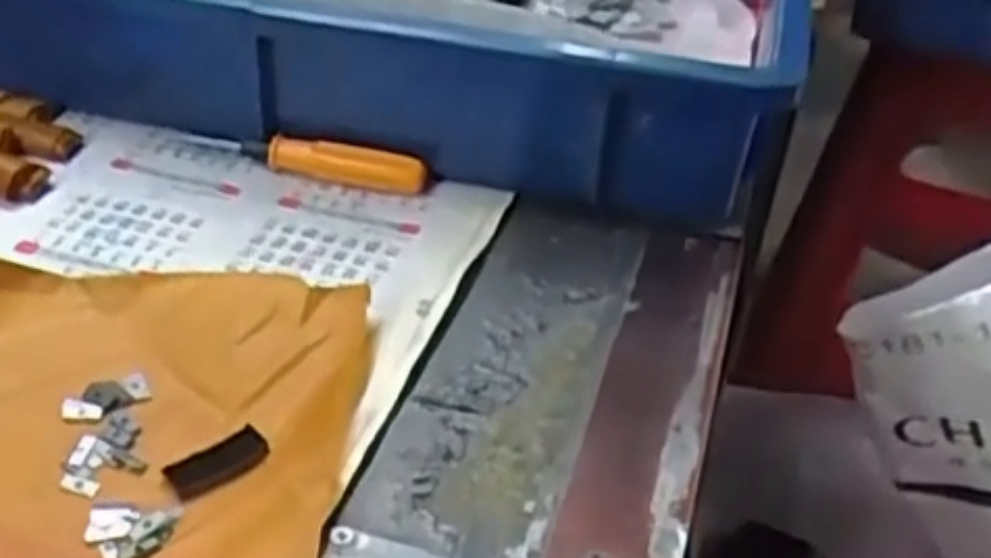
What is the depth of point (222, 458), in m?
0.373
